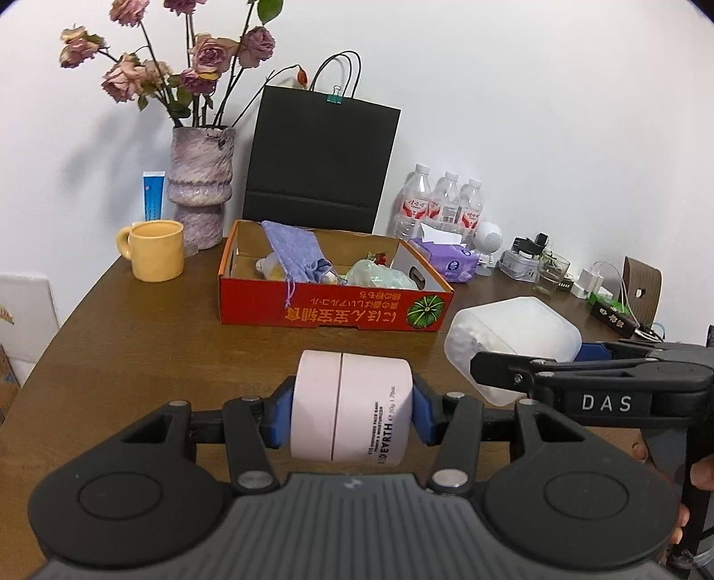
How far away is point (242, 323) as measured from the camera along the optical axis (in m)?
0.42

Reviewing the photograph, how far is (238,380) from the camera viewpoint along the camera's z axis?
0.33 metres

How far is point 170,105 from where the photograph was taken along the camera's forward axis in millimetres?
433

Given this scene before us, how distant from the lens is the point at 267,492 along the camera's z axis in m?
0.06

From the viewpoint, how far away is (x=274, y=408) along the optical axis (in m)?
0.11

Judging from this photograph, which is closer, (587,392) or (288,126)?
(587,392)

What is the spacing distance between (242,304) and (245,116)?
431 millimetres

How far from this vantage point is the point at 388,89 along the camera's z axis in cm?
61.1

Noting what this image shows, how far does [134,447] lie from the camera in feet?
0.20

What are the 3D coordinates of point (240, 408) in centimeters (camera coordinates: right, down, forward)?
(-3.5, 3.3, 9.4)

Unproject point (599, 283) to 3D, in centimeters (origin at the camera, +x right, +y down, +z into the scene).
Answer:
(75.8, -5.1, 82.5)

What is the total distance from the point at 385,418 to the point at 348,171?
535 millimetres

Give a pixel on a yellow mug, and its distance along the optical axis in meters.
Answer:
(153, 249), 0.437 meters

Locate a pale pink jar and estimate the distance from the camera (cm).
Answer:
[350, 416], 12.1 cm

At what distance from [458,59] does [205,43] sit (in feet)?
1.81

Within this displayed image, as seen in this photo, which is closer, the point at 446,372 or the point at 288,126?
the point at 446,372

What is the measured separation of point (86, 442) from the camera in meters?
0.21

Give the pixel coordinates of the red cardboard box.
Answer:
(335, 313)

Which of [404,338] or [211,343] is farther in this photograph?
[404,338]

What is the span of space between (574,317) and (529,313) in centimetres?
66.2
